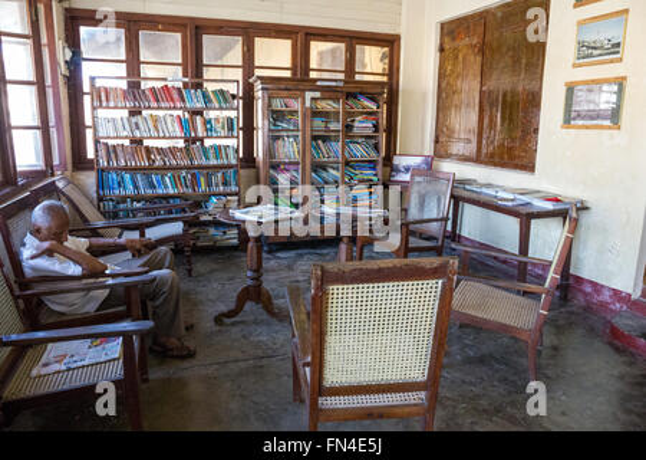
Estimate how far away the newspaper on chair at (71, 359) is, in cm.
213.5
